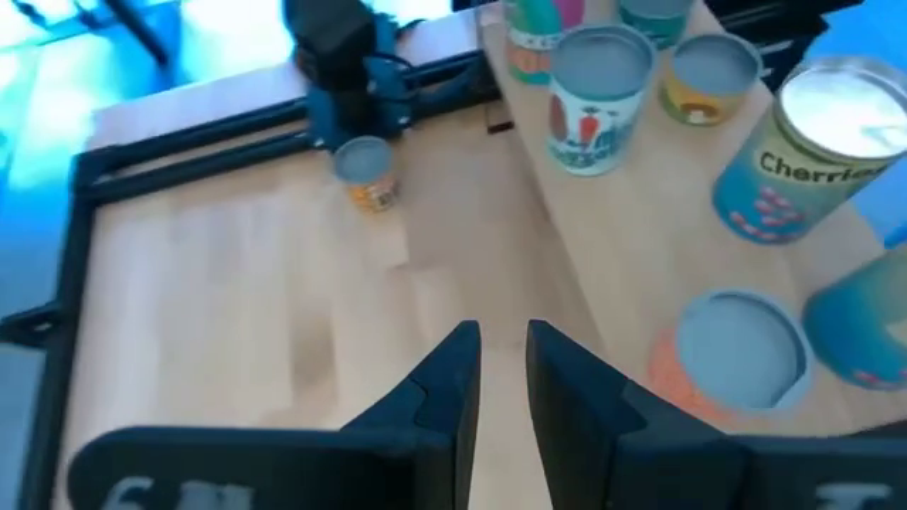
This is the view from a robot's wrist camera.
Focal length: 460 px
1. If the grey-topped can at column 603, row 55 were pushed straight toward the blue can at column 826, row 140, which way would it move from the camera's view, left or right?
Right.
2. If the blue can at column 826, row 140 and the grey-topped can at column 603, row 55 are sorted by x with reverse=True, which ends up last, the blue can at column 826, row 140 or the grey-topped can at column 603, row 55?
The grey-topped can.
3. Scanning this photo from top to bottom, which do you reach first, the grey-topped can at column 603, row 55 or the blue can at column 826, row 140?
The grey-topped can.
4. If the items were numbered upward starting from the bottom of the picture, which of the grey-topped can at column 603, row 55 or the blue can at column 826, row 140 gets the larger number?
The grey-topped can.
